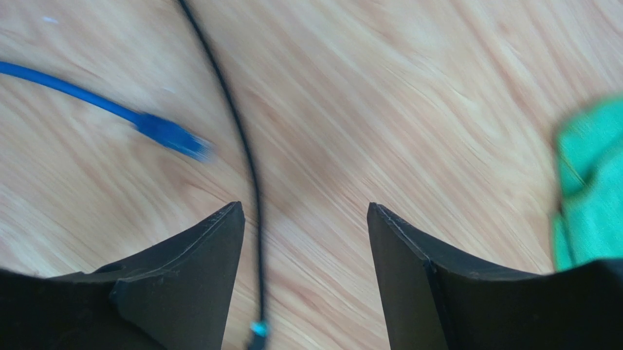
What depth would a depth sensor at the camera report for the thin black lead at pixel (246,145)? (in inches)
Approx. 7.7 inches
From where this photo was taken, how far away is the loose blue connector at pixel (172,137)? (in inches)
Approx. 7.2 inches
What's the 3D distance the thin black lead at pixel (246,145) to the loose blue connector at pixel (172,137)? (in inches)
Approx. 1.7 inches
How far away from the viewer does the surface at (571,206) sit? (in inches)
Approx. 10.1 inches
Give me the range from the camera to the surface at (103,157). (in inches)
Approx. 7.1 inches
